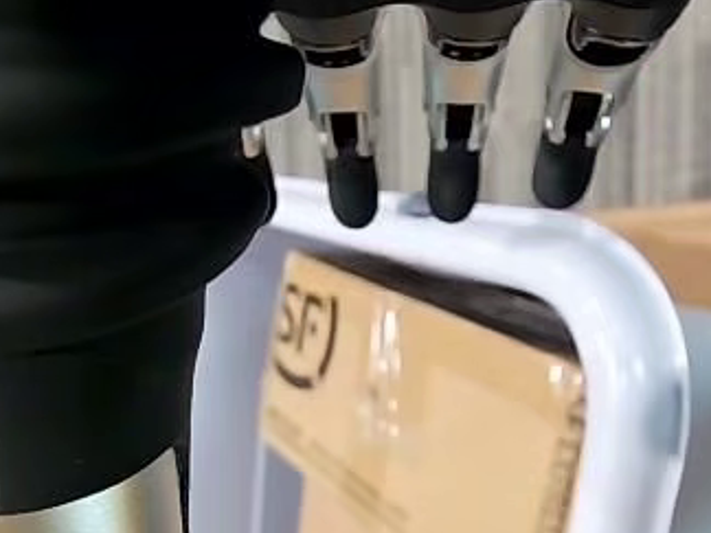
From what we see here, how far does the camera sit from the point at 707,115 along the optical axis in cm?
61.9

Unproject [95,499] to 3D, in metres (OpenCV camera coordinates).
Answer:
(-0.028, 0.026, 0.077)

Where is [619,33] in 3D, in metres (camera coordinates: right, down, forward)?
(0.044, -0.039, 0.116)

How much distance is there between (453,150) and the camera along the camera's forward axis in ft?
0.569

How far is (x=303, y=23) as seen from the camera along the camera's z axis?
126mm

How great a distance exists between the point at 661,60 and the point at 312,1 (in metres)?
0.644

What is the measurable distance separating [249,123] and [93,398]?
0.102 feet

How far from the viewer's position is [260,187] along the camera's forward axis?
73mm

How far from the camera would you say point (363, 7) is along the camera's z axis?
0.102 meters

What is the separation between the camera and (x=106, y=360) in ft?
0.230

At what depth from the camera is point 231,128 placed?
0.065 metres

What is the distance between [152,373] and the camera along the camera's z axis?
7.5cm

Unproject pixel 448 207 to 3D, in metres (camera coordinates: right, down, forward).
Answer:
(0.025, -0.016, 0.185)

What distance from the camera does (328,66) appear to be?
0.149 meters

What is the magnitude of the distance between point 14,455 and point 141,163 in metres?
0.033

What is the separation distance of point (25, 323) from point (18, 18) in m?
0.024

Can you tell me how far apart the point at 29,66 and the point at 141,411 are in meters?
0.037
